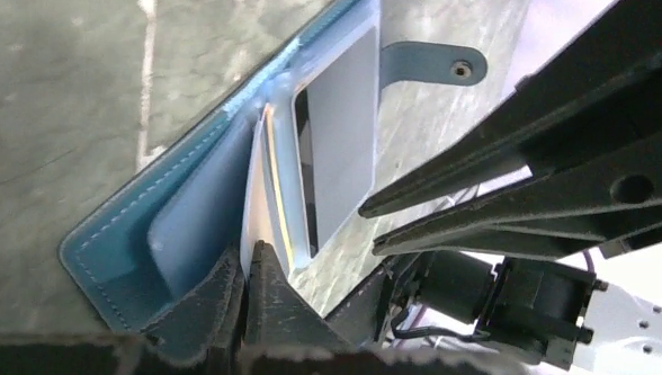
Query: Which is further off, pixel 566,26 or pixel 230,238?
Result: pixel 566,26
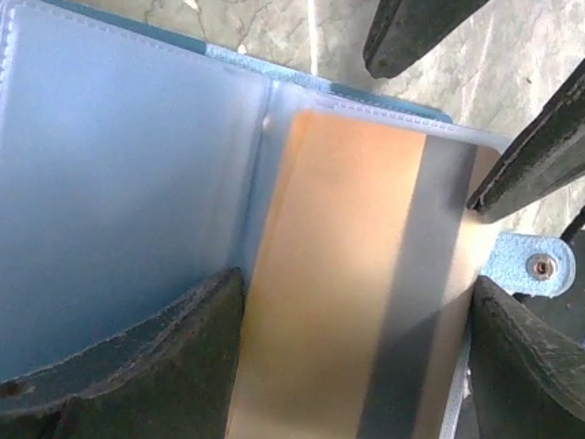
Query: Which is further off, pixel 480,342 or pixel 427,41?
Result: pixel 427,41
